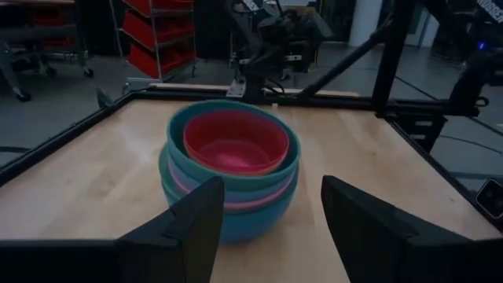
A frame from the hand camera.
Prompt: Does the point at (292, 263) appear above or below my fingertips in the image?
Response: below

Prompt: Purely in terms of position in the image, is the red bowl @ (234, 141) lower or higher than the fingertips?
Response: higher

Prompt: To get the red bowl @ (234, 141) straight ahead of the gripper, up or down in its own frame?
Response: down

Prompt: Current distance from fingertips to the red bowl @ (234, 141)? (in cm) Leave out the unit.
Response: 23.5

